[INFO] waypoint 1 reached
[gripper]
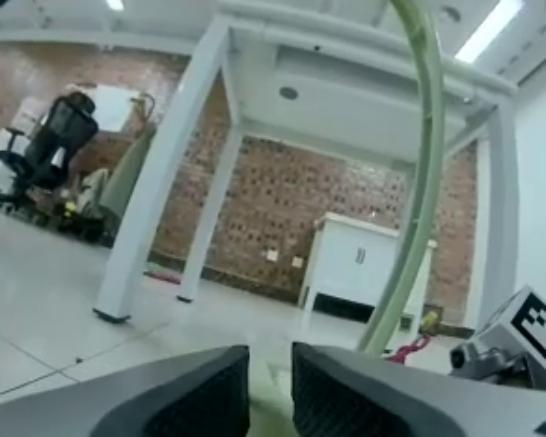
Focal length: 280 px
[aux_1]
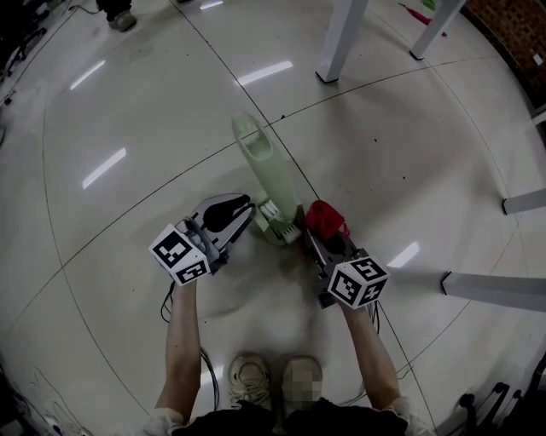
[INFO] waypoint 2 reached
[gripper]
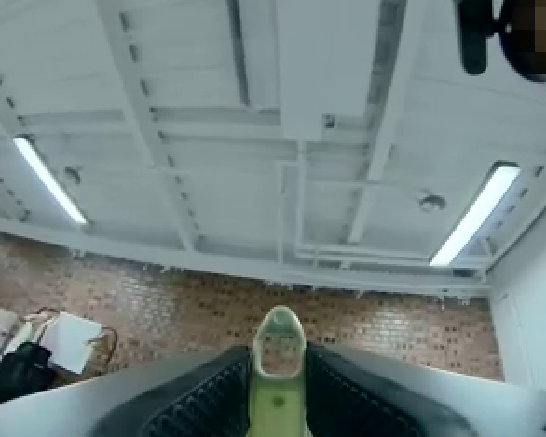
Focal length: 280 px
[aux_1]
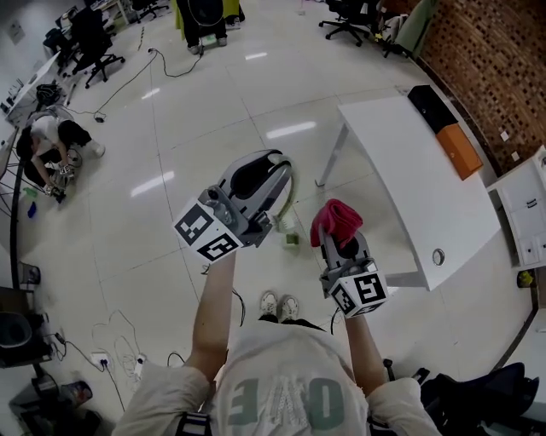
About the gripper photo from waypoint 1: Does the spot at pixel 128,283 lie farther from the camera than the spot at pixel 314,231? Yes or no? no
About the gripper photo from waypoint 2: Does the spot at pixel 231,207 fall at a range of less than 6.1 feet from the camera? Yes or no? no
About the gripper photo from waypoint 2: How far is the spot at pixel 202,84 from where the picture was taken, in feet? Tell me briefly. Roughly 6.0 feet from the viewpoint.
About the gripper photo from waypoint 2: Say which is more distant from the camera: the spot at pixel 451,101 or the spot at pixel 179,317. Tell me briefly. Probably the spot at pixel 179,317.
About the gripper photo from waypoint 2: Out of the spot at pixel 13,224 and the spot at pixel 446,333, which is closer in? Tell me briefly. The spot at pixel 446,333 is in front.
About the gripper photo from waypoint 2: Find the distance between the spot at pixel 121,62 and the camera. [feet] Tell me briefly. Close to 5.4 feet.
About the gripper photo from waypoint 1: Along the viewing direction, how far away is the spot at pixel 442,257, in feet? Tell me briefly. 9.0 feet, roughly.
